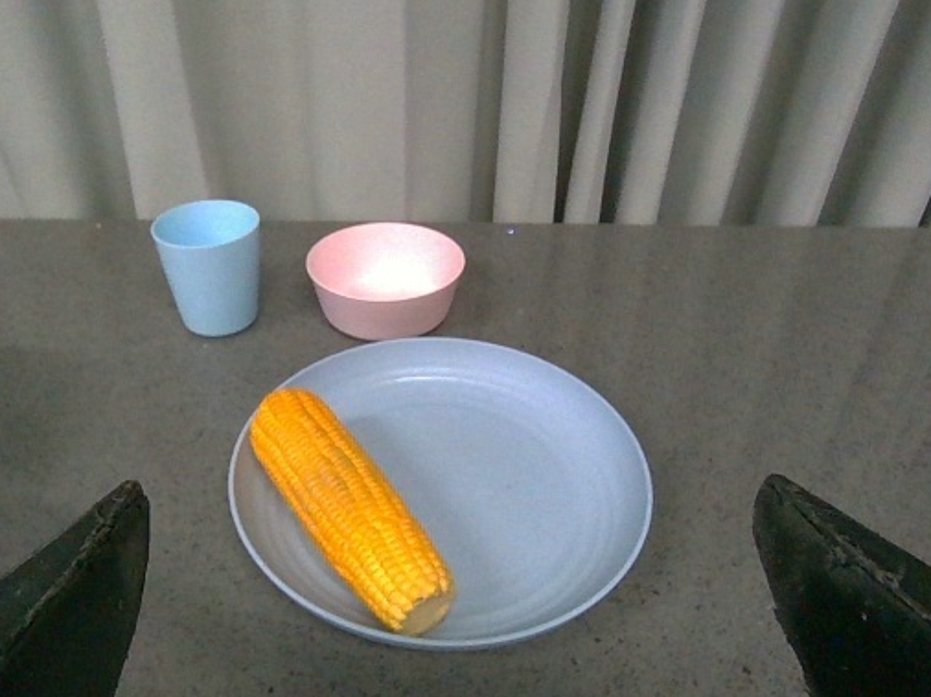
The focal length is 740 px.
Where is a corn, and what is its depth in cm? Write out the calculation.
Pixel: (348, 508)
Edge pixels: (311, 540), (389, 484)
Size in pixels = √((389 − 311)² + (540 − 484)²) = 96 px
True size ≈ 4.6 cm
Depth = focal length × true size ÷ size in pixels = 740 × 4.6 ÷ 96 = 35.5 cm
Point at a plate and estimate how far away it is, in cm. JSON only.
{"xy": [536, 473], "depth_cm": 42.5}
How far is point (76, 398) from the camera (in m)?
0.492
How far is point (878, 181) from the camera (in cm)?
68.6
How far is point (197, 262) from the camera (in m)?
0.503
